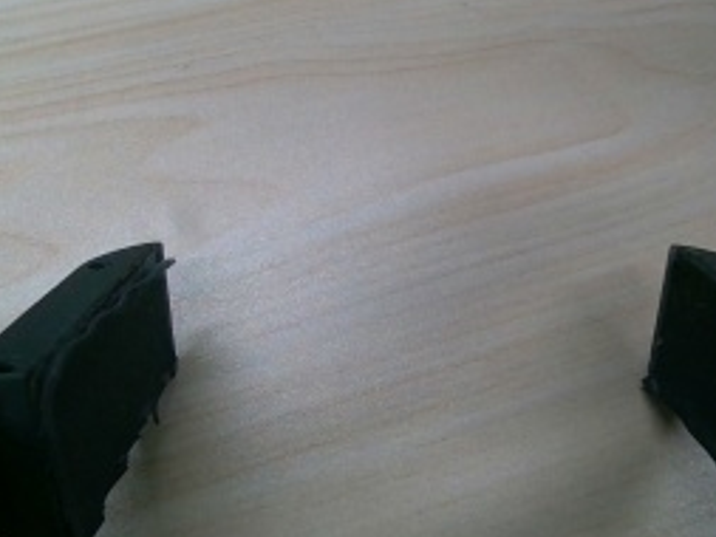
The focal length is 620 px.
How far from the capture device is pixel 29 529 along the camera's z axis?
0.06 meters

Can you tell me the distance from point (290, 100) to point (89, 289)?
0.229 feet

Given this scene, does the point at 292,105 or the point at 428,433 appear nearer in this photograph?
the point at 428,433

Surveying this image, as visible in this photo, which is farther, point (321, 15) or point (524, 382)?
point (321, 15)

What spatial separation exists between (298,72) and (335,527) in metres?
0.09

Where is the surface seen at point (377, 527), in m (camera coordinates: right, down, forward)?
(0.003, 0.038, 0.091)

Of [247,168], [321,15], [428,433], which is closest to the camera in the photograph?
[428,433]

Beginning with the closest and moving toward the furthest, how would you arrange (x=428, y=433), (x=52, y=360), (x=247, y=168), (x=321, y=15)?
(x=52, y=360)
(x=428, y=433)
(x=247, y=168)
(x=321, y=15)

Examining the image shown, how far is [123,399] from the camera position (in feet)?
0.24

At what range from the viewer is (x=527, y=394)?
10.0 cm

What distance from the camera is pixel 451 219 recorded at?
0.12 m

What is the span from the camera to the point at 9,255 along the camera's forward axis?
11.2 cm

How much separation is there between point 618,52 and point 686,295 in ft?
0.25

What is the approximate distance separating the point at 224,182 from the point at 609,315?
7.5 centimetres

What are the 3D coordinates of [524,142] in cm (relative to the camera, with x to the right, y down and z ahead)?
(3.4, -2.6, 12.4)

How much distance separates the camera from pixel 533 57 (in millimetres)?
135

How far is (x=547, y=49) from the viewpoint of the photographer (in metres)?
0.14

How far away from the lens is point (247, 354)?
10.4cm

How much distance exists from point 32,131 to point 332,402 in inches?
3.33

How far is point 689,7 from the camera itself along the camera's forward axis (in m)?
0.14

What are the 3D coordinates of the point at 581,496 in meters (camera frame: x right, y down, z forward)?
(0.034, 0.034, 0.093)

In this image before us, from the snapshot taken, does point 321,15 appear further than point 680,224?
Yes
